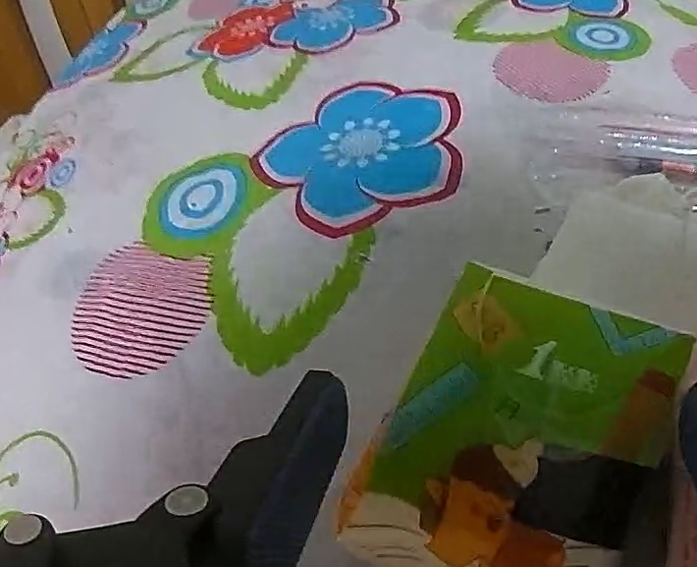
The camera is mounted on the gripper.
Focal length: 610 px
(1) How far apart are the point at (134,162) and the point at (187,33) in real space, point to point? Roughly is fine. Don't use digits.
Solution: Thirteen centimetres
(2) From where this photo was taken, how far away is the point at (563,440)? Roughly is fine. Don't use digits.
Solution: Eleven centimetres
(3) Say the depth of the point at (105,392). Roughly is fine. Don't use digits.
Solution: Eighteen centimetres
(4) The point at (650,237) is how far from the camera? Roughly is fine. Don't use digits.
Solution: Fourteen centimetres
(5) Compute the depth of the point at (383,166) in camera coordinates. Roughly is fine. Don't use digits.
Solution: Twenty-two centimetres
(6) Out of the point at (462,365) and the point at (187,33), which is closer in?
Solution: The point at (462,365)
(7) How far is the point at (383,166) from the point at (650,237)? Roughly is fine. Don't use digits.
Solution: Eleven centimetres
